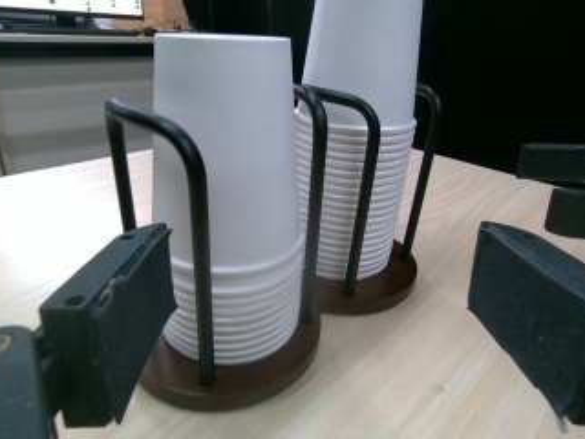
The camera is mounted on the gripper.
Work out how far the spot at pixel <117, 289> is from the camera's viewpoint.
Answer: 7 centimetres.
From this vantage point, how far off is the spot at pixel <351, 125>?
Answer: 22 centimetres.
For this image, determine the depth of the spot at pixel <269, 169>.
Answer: 16 centimetres.
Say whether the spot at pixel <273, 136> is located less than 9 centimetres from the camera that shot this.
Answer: No.
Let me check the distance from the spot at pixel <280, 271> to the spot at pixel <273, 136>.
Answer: 6 centimetres.
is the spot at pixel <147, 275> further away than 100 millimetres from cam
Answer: No.
